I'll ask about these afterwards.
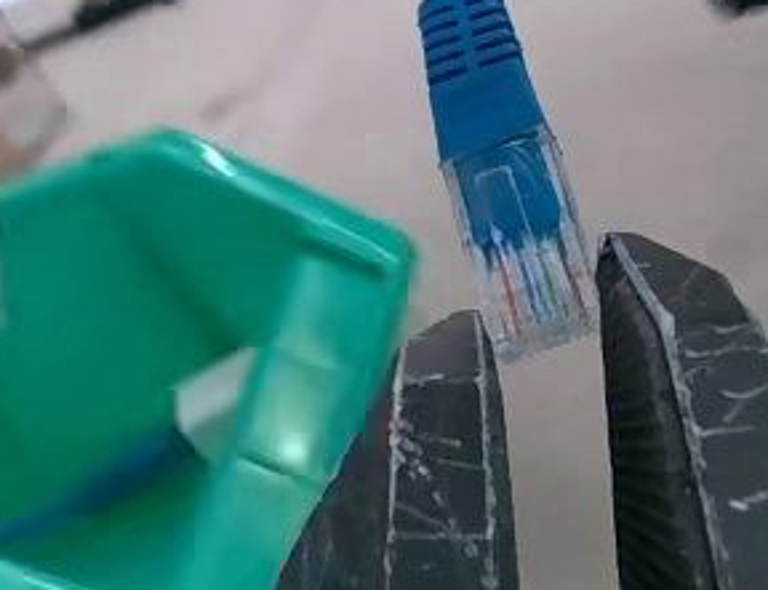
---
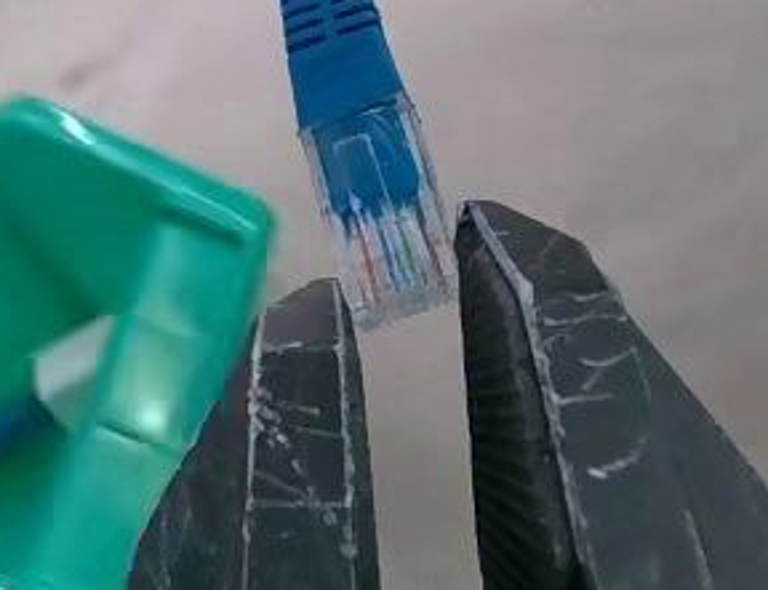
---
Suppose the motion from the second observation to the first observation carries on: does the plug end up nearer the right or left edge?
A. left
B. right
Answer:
B
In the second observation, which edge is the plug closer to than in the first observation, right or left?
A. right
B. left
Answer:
B
